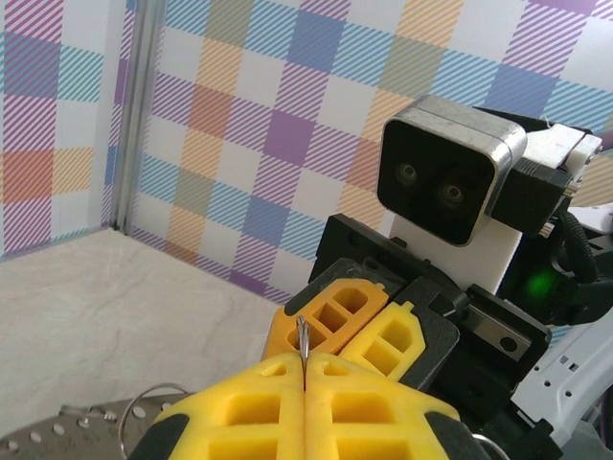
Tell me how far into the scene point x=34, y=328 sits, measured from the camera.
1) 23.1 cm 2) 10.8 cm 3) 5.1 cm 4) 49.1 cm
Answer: 4
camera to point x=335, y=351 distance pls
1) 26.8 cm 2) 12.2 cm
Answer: 2
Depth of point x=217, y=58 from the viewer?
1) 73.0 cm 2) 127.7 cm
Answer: 1
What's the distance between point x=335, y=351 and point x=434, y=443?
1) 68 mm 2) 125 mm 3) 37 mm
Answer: 1
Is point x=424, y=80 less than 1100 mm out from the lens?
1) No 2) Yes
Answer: 2
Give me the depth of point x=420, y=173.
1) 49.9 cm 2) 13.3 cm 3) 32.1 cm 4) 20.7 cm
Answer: 2
